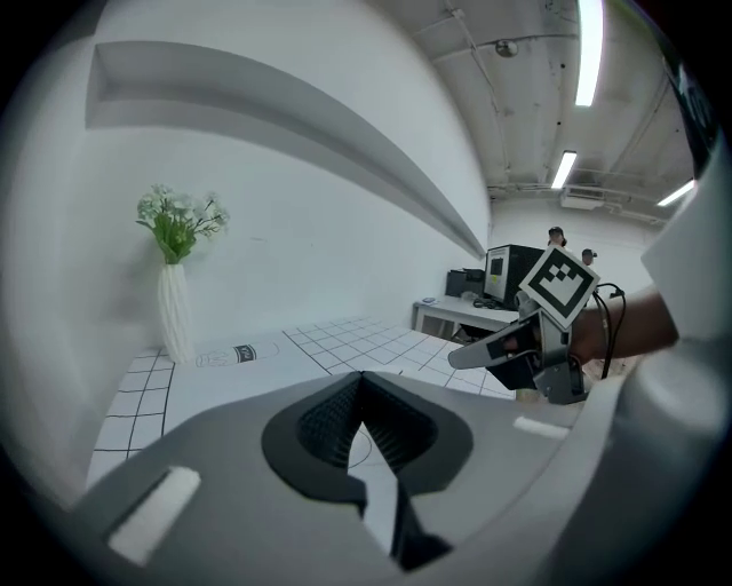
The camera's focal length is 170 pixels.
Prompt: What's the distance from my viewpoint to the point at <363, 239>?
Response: ~72.0 cm

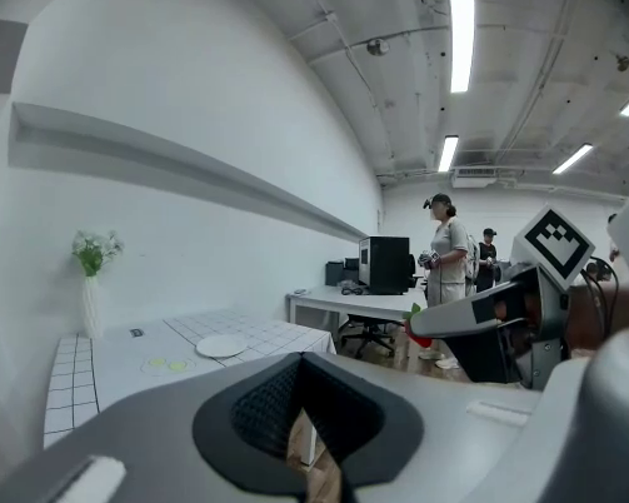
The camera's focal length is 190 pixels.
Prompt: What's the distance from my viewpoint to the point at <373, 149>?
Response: ~318.1 cm

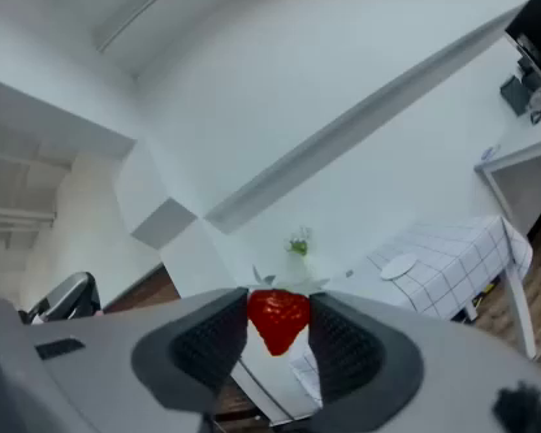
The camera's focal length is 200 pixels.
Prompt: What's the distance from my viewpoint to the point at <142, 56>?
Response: ~125.6 cm

